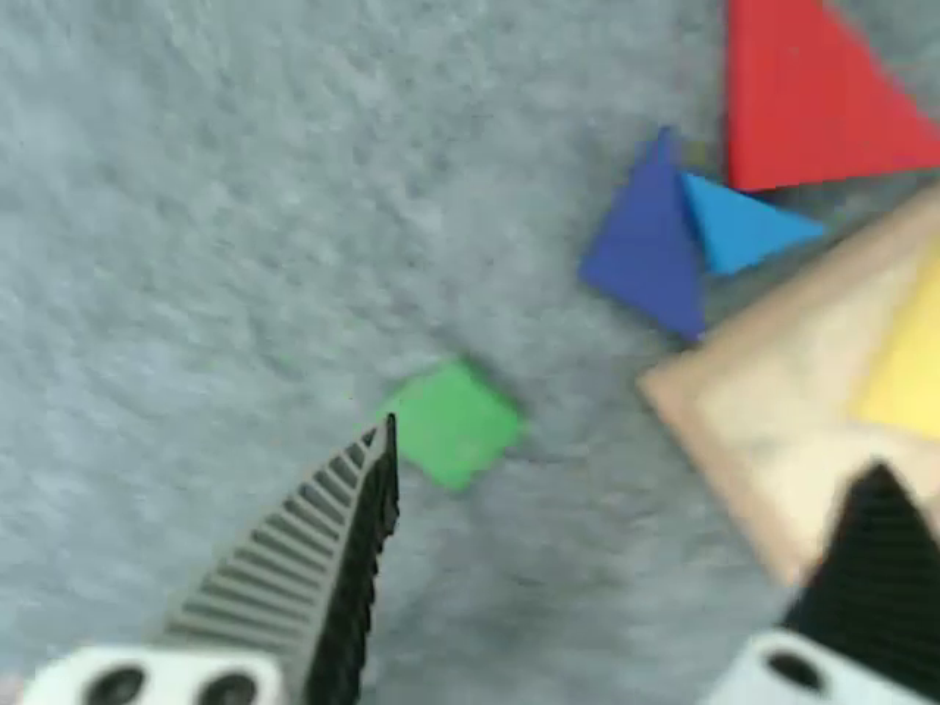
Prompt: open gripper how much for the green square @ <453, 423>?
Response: 4 centimetres.

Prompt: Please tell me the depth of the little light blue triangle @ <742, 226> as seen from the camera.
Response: 20 centimetres.

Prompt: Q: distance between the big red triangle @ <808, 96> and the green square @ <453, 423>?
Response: 14 centimetres.

